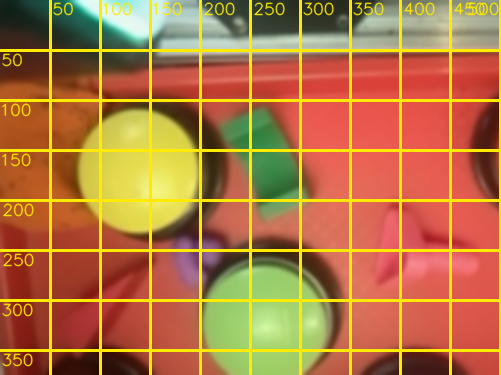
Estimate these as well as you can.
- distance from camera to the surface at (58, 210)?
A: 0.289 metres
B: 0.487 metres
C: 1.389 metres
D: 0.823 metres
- A
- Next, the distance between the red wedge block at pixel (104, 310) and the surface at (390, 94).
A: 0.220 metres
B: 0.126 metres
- A
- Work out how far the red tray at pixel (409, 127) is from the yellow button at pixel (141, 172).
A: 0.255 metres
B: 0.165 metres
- B
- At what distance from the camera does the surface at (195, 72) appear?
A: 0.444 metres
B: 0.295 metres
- B
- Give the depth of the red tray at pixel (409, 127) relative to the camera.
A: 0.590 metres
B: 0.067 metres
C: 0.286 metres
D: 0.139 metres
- C
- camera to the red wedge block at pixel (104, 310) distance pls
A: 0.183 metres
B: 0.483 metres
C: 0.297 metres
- C
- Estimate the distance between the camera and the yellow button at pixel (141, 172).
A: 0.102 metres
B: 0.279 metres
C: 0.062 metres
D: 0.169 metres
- B
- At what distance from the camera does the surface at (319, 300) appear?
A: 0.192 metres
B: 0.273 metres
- B
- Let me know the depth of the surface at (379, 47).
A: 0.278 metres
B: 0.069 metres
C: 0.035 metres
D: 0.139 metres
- A
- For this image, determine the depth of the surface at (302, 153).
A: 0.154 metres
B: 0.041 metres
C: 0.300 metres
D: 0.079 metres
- C
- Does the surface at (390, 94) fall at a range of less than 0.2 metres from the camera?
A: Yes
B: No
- B
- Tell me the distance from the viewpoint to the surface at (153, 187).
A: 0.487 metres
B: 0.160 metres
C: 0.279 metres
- C
